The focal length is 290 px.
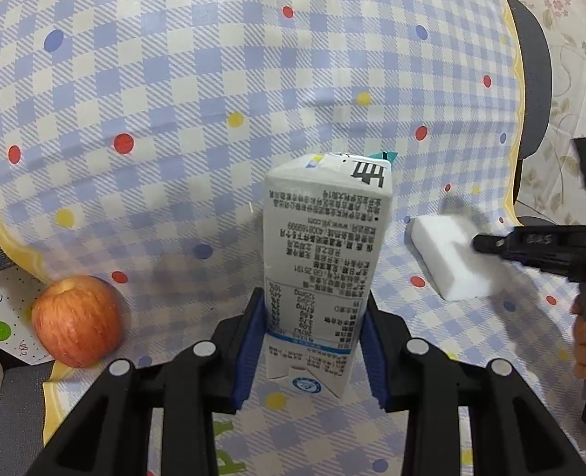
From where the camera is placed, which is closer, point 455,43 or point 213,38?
point 213,38

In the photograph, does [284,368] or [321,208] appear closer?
[321,208]

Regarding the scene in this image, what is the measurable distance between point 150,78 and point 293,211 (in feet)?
0.41

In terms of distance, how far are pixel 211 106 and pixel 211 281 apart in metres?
0.14

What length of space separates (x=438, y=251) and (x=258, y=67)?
214 mm

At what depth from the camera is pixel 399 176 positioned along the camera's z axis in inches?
10.25

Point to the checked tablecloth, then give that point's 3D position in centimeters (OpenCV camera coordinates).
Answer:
(217, 74), at (-4.6, -9.5, 14.6)

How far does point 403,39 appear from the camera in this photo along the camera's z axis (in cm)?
18.8

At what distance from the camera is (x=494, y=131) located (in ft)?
0.89

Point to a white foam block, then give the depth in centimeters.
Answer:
(451,258), 22.9 centimeters

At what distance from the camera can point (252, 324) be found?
0.307 feet

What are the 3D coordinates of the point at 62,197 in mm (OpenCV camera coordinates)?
(-150, -24, 140)

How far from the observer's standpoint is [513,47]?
22.7 cm

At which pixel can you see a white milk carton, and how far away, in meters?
[325,256], 0.088 meters

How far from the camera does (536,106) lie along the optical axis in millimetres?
275

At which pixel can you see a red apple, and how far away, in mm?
(78, 321), 157 mm

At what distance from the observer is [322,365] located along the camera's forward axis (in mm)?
113

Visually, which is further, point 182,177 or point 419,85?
point 419,85

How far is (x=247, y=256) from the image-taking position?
0.23 m

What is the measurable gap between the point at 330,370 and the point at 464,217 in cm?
29.6

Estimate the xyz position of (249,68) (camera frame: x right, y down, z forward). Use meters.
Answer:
(-0.028, -0.103, 0.153)
